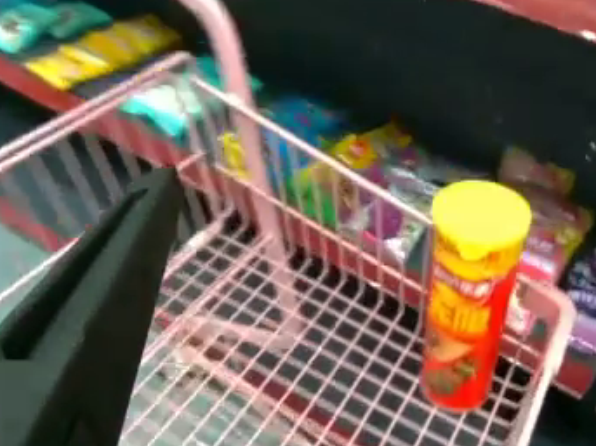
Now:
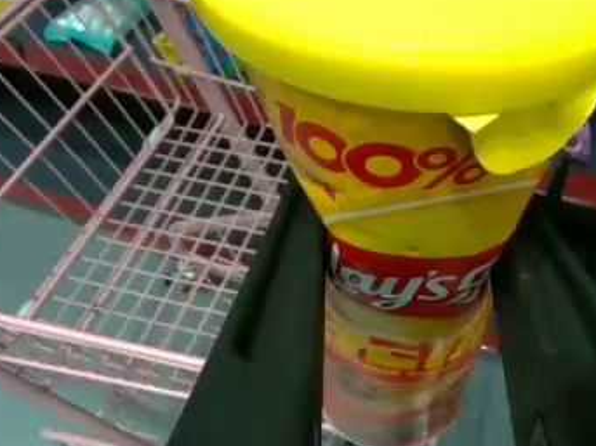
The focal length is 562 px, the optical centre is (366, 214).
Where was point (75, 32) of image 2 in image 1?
[148, 108]
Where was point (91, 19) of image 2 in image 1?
[167, 103]
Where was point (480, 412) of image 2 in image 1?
out of view
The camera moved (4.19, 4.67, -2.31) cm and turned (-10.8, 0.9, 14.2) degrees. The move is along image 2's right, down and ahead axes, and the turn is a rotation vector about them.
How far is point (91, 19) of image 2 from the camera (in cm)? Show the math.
Match in image 1: (167, 103)
Lens distortion: small
Corrected for the turn = (167, 103) rotated by (10.8, -0.9, -14.2) degrees = (111, 45)
Disparity in y = 45 - 19 = 26 px
Pixels from centre = 45 - 214 = -169 px
Depth = (focal length * move down - pixels from centre * move ahead) / disparity = (562 * 4.67 - (-169) * (-2.31)) / 26 = (2624.54 - 390.39) / 26 = 2234.15 / 26 = 85.9 cm
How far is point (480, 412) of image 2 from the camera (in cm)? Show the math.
Match in image 1: out of view, so can't triangulate
Depth ~ 103.9 cm
